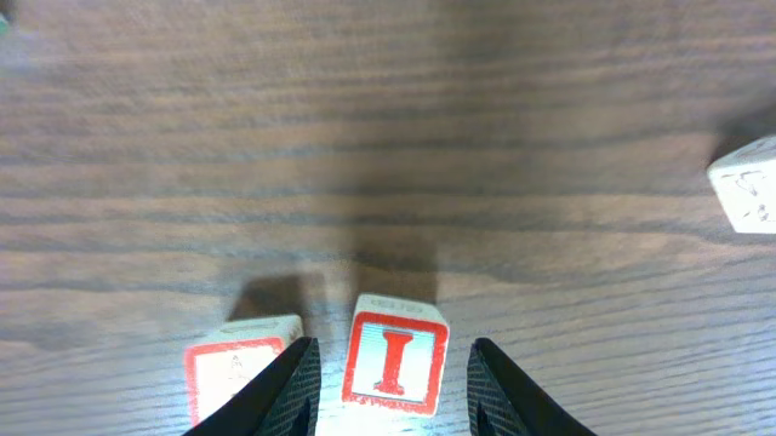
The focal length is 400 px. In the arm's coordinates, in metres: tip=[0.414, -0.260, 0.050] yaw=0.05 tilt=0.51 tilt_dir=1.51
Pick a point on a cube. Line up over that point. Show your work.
Cube: at (742, 175)
Where the gripper would land: (383, 332)
Offset right in the image ≈ 0.132 m
Offset up in the image ≈ 0.052 m
Image right, in the arm's axes = (cos(yaw), sin(yaw)) = (cos(0.05), sin(0.05)) = (0.999, 0.050)
Image up, in the arm's axes = (-sin(yaw), cos(yaw)) = (-0.050, 0.999)
Move = offset right × image right + offset up × image up = 0.132 × (0.999, 0.050) + 0.052 × (-0.050, 0.999) = (0.129, 0.059) m
Target = tip + move = (0.414, -0.260) + (0.129, 0.059) = (0.543, -0.201) m
Length of the move = √(0.129² + 0.059²) = 0.142 m
Lined up already (within 0.02 m)? 0.142 ≥ 0.02, so no
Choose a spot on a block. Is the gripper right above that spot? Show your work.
Block: at (400, 331)
Where the gripper would land: (383, 332)
Offset right in the image ≈ 0.005 m
Offset up in the image ≈ 0.001 m
Image right, in the arm's axes = (cos(yaw), sin(yaw)) = (cos(0.05), sin(0.05)) = (0.999, 0.050)
Image up, in the arm's axes = (-sin(yaw), cos(yaw)) = (-0.050, 0.999)
Move = offset right × image right + offset up × image up = 0.005 × (0.999, 0.050) + 0.001 × (-0.050, 0.999) = (0.005, 0.001) m
Target = tip + move = (0.414, -0.260) + (0.005, 0.001) = (0.419, -0.259) m
Length of the move = √(0.005² + 0.001²) = 0.005 m
Lined up (within 0.02 m)? 0.005 < 0.02, so yes
